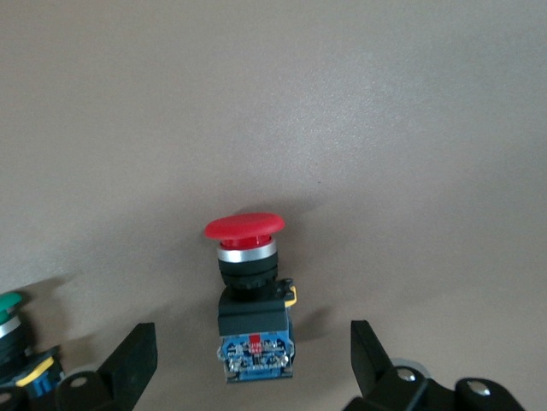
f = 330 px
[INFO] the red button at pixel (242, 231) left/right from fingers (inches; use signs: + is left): +0.2
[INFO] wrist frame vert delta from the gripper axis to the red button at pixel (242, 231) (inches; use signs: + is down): -1.9
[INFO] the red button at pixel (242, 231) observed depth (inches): 6.1
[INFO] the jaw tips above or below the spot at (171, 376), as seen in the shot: above
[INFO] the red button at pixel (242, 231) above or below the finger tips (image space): above
